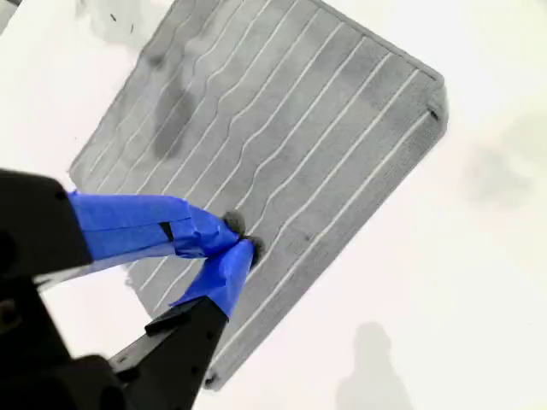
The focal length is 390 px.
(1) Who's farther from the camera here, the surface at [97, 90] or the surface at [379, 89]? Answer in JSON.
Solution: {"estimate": "surface at [97, 90]"}
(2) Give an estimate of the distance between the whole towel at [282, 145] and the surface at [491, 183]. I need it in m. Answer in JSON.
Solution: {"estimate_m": 0.151}
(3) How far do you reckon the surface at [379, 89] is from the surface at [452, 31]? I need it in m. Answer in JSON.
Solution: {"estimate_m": 0.057}
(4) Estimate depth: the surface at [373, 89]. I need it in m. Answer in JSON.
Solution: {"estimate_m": 0.280}
